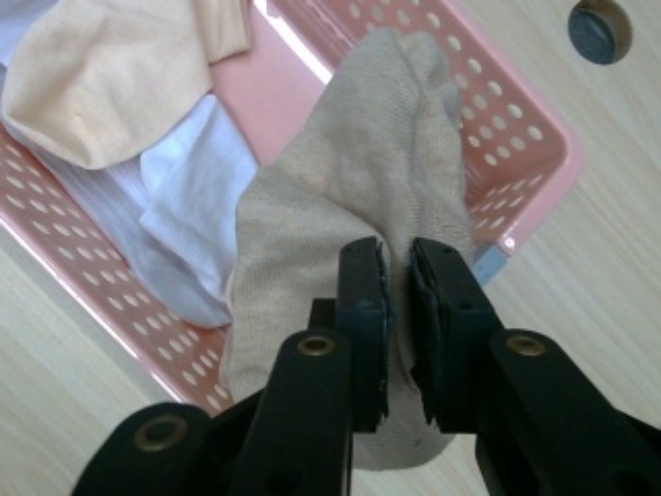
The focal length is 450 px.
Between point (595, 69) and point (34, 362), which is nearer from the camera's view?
point (34, 362)

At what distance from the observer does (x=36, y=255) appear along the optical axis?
183mm

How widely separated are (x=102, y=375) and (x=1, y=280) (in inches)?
3.02

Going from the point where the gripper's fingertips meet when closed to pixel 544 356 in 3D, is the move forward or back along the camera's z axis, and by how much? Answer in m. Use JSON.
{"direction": "back", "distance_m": 0.045}

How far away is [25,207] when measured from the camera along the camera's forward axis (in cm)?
19.9

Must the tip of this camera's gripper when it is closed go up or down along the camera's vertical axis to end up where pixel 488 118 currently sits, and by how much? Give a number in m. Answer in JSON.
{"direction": "up", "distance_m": 0.076}

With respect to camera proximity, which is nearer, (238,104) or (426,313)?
(426,313)

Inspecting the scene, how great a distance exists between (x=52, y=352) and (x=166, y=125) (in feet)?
0.467

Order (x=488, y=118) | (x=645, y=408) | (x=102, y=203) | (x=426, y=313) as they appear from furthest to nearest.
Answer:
(x=645, y=408), (x=102, y=203), (x=488, y=118), (x=426, y=313)

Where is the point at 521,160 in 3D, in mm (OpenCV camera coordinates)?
(104, -48, 238)

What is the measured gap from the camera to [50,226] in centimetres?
20.5

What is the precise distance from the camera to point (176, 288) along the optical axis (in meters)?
0.251

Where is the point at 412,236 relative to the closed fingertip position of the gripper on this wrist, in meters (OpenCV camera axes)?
(0.006, -0.009, 0.007)

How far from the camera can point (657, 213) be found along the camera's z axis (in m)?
0.296

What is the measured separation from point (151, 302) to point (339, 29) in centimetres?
19.3

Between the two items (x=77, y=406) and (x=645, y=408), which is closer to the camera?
(x=77, y=406)

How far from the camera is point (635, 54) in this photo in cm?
30.1

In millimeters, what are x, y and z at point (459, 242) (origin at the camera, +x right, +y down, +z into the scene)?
(39, -2, 133)

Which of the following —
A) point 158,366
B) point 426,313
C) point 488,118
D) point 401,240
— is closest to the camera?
point 426,313

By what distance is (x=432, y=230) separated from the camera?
5.07 inches

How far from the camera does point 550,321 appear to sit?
0.285 m

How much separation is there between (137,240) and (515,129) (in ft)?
0.687

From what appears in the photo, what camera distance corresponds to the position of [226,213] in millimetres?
259

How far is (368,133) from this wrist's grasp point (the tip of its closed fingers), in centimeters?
4.2

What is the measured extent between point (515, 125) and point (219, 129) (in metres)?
0.160

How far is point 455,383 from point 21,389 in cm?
26.9

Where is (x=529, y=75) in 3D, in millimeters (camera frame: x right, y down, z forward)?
(134, -116, 293)
